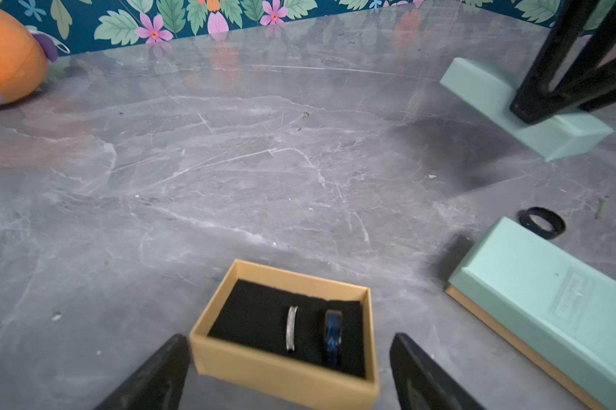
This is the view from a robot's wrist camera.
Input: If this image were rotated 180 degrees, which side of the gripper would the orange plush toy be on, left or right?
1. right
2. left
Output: 1
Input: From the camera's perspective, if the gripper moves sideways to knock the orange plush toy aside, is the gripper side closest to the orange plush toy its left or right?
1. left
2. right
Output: 1
